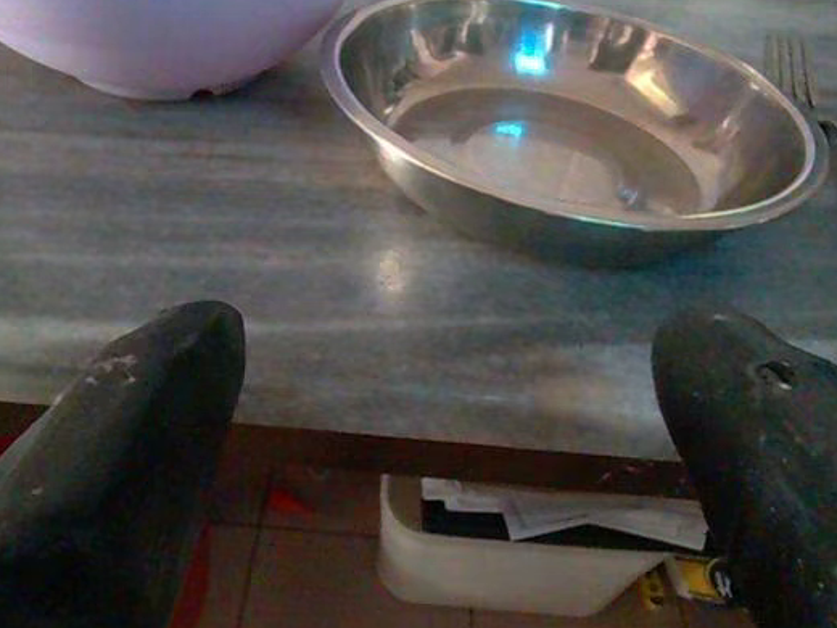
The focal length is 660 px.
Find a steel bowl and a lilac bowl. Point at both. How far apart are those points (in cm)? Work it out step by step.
Steel bowl: at (586, 136), depth ≈ 23.6 cm
Lilac bowl: at (153, 7), depth ≈ 16.9 cm
Offset in the image plane ≈ 13.1 cm
Depth offset = 23.6 - 16.9 = 6.7 cm
Distance = √(offset in the image plane² + depth offset²) = √(13.1² + 6.7²) = 14.7 cm
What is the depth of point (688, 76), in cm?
22.5
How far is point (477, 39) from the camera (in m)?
0.244
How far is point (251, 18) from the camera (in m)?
0.185
